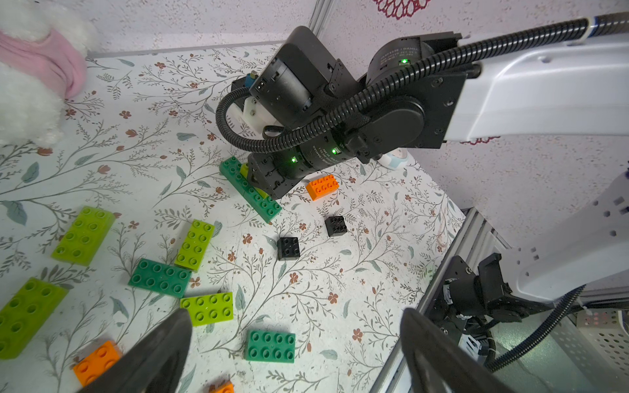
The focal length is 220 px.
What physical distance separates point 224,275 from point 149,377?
0.886 ft

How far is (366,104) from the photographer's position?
0.558 feet

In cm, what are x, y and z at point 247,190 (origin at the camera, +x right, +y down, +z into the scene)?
(-8.9, -0.6, 38.1)

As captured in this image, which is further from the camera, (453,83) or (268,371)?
(268,371)

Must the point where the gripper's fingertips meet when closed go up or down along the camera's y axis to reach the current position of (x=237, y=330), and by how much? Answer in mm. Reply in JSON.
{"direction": "down", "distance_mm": 123}

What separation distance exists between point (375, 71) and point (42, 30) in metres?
0.391

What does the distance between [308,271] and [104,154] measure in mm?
366

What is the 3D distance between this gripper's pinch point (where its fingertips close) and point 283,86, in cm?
16.5

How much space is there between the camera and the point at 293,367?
1.000 ft

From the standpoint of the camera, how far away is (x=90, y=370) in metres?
0.223

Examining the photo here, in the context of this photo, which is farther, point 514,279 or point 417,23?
point 417,23

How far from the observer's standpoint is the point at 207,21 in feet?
1.803

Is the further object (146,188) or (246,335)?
(146,188)

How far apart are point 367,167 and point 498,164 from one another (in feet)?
1.138

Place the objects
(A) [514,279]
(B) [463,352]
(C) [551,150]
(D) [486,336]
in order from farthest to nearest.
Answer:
1. (C) [551,150]
2. (D) [486,336]
3. (A) [514,279]
4. (B) [463,352]

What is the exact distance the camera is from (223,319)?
11.26 inches

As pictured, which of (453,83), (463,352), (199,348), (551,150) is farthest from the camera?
(551,150)

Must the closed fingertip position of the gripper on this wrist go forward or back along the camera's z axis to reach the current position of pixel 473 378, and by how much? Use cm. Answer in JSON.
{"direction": "back", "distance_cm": 3.7}

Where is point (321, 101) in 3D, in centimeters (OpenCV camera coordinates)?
(1.9, -7.5, 18.8)

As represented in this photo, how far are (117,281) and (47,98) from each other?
0.244 meters

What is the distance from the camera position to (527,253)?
327 millimetres

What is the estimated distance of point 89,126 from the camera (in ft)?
1.149

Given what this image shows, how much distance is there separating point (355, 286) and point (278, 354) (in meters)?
0.175

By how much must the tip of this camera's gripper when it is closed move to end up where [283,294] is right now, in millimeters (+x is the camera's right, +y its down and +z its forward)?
(-25, 96, 248)

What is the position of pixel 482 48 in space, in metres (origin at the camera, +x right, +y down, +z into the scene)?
(0.126, -0.094, 0.150)

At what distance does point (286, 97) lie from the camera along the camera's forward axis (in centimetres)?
19.2

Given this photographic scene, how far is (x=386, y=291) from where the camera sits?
0.418 m
